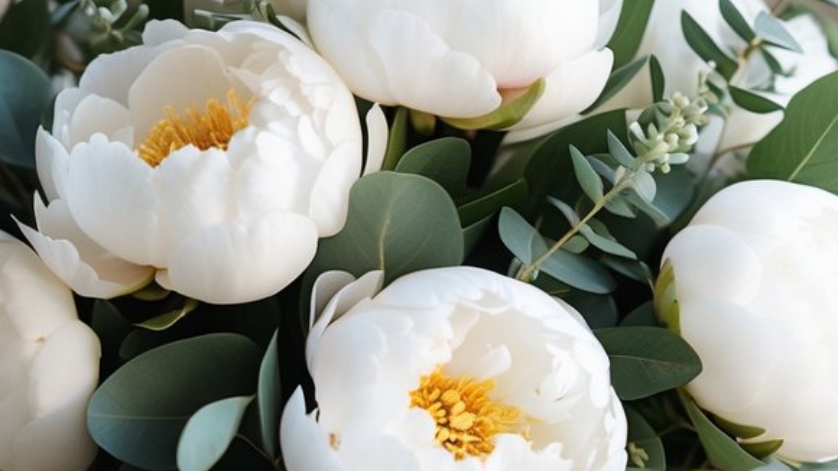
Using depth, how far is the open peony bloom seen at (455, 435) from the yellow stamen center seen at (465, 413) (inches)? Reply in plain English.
The actual distance between the open peony bloom seen at (455, 435) and the yellow stamen center seen at (465, 413) is close to 0.3 in.
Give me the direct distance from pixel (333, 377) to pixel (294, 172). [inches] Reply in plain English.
Going straight from pixel (333, 377) to pixel (294, 172) covers 2.4 in.
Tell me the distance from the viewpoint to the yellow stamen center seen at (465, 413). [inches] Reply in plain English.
The estimated depth of the yellow stamen center seen at (465, 413) from the camera is 29.0 in.
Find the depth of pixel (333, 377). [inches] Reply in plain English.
The distance between the lens and pixel (333, 377) is 28.4 in.
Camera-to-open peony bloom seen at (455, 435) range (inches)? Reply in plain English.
In this image, the depth of the open peony bloom seen at (455, 435) is roughly 28.9 in.
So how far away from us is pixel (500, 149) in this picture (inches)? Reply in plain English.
In camera coordinates, pixel (500, 149) has a depth of 32.9 in.
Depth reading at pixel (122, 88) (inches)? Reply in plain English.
The distance between the lens and pixel (122, 88) is 30.7 in.
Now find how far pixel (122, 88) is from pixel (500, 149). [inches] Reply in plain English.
Straight-line distance, pixel (500, 149) to pixel (122, 88): 5.2 in.
